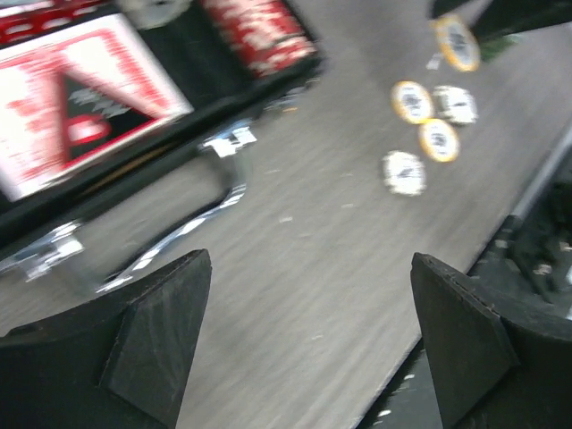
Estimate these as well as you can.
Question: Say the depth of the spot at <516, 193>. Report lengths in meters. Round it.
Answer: Around 0.36 meters.

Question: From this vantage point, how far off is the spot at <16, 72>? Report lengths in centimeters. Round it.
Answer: Around 19 centimeters.

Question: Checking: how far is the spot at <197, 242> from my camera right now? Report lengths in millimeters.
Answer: Around 229 millimeters.

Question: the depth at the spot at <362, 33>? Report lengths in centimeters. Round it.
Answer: Around 32 centimeters.

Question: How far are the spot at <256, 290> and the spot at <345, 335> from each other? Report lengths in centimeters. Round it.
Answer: Around 7 centimeters.

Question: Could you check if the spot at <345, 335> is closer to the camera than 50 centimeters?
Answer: Yes.

